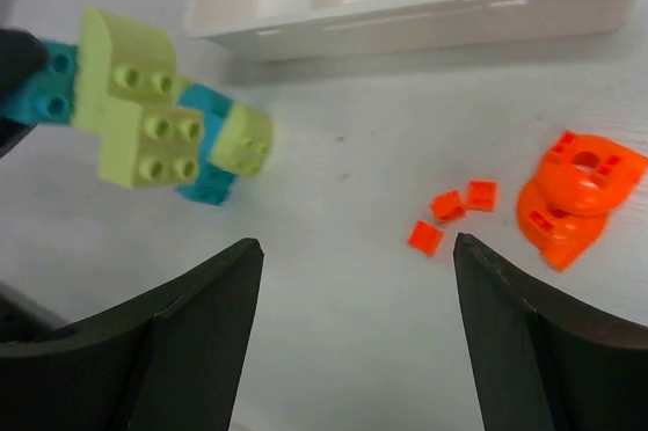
Query: Suppose a sound pulse were emitted from the camera. Which would it hit sooner, the yellow-green brick at column 240, row 151 or the pale yellow-green lego at column 151, row 141?
Result: the pale yellow-green lego
Query: Gripper shoves the yellow-green brick at column 240, row 151 sideways, camera view: which way does it go, right or left?
Result: left
Query: Which way could the blue lego at column 44, row 99 slide in the image and risk hitting the yellow-green brick at column 240, row 151, right or left?
Result: right
Query: To stretch a string straight from the camera to one object, which needs the longer string, the pale yellow-green lego at column 151, row 141 or the yellow-green brick at column 240, row 151?
Result: the yellow-green brick
